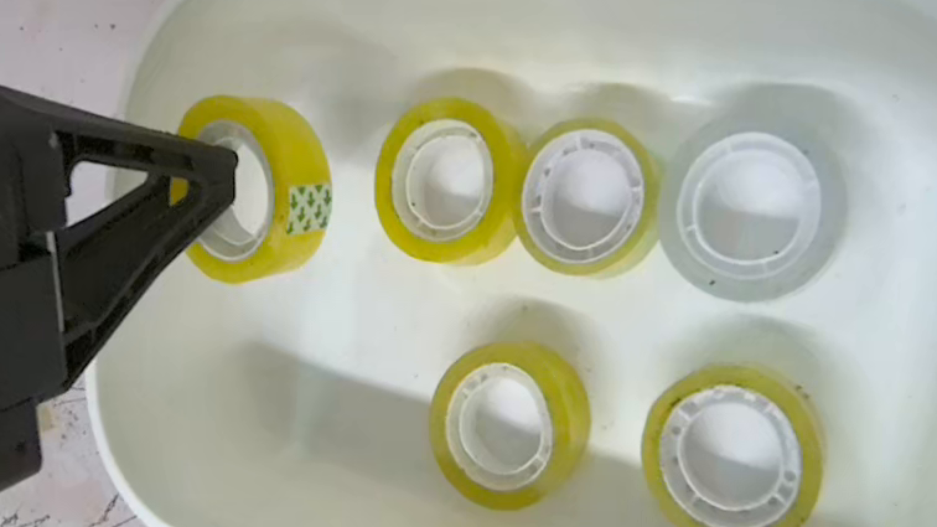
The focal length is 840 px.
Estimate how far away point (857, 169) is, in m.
0.222
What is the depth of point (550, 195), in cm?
25.3
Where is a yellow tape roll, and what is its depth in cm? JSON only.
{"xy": [508, 411], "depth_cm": 26.9}
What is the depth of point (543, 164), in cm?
24.8
